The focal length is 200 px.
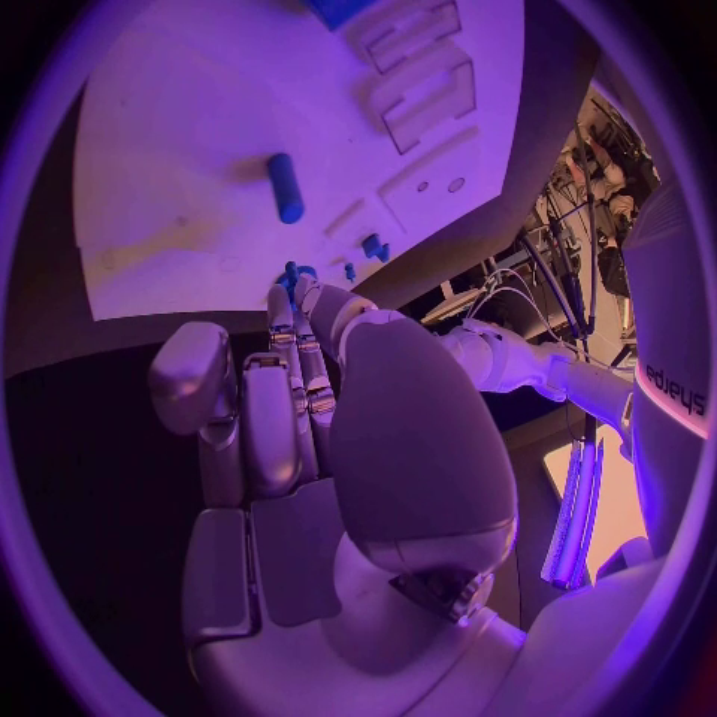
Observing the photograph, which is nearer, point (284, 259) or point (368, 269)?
point (284, 259)

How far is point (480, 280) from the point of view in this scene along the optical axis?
1.40 meters

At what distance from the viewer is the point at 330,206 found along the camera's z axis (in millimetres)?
171

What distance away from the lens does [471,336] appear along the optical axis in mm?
307

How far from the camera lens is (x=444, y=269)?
20.19 inches

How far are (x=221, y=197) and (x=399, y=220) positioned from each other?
19.4 centimetres

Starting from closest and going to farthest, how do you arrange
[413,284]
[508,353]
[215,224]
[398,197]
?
[215,224] → [398,197] → [508,353] → [413,284]

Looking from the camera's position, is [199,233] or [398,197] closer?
[199,233]

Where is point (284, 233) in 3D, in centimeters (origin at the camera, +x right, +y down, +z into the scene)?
(-6.7, -9.7, 17.7)

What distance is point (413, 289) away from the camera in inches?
23.02

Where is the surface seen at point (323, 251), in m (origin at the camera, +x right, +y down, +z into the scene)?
(-0.037, -0.105, 0.235)

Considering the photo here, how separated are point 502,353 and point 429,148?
0.29 meters

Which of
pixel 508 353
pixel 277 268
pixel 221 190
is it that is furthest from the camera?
pixel 508 353

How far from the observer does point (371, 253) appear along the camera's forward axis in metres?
0.24

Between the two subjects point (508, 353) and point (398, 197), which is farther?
point (508, 353)

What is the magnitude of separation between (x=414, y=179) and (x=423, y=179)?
0.01 metres

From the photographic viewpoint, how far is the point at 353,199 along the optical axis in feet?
0.56

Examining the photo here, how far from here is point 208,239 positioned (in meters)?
0.13

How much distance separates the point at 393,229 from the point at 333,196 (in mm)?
107

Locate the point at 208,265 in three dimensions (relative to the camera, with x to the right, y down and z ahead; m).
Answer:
(-0.138, -0.070, 0.156)

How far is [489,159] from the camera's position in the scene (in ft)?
0.51

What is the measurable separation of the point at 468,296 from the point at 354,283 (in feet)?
4.75

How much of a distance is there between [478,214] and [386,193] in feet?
0.74
